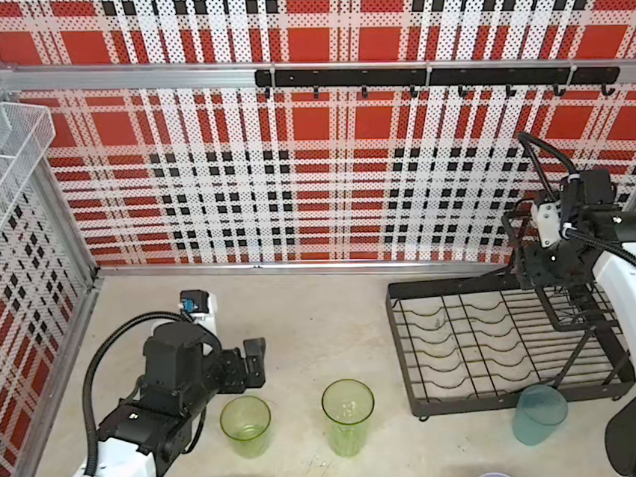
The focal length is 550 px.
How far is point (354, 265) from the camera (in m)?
1.298
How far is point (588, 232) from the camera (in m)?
0.651
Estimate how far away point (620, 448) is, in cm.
58.2
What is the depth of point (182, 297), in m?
0.714
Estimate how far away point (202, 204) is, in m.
1.161
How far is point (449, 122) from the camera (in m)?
1.017
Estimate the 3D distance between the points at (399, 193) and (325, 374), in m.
0.413
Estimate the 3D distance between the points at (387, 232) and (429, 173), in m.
0.180
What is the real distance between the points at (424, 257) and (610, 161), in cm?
42.0
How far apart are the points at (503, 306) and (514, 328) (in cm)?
5.8
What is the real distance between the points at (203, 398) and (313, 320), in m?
0.497
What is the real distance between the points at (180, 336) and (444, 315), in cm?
65.1
